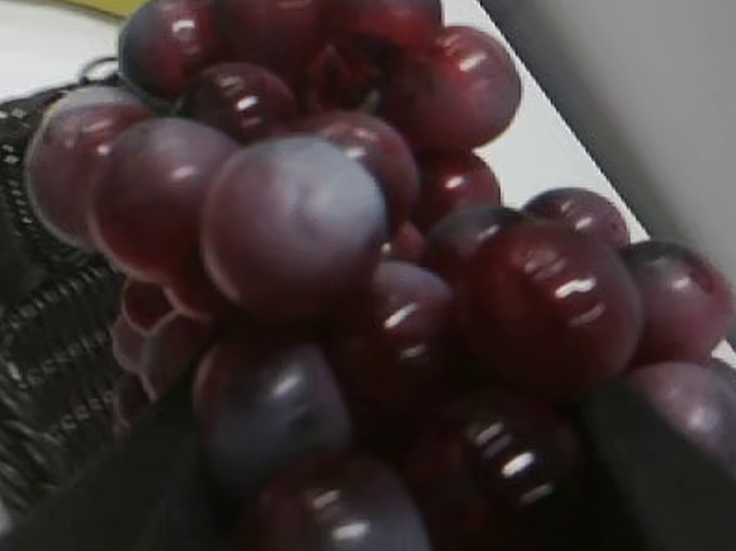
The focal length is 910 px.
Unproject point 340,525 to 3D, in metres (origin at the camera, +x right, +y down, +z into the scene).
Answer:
(-0.003, 0.024, 0.088)

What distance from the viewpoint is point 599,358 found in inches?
3.73

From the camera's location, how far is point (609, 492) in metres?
0.084

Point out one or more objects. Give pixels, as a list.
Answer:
- grape (345, 308)

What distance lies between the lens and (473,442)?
0.094 metres

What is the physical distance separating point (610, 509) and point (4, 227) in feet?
1.114

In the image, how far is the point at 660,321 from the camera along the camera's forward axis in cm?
11.5

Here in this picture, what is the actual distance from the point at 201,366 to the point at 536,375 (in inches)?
1.48

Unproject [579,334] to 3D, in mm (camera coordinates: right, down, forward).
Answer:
(22, 6, 93)

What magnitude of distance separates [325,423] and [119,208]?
32 mm

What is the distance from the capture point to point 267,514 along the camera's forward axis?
9.1cm

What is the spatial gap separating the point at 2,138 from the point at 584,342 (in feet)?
1.048

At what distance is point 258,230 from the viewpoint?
90 mm

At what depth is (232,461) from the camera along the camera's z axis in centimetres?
9.4

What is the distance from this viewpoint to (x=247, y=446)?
0.307ft
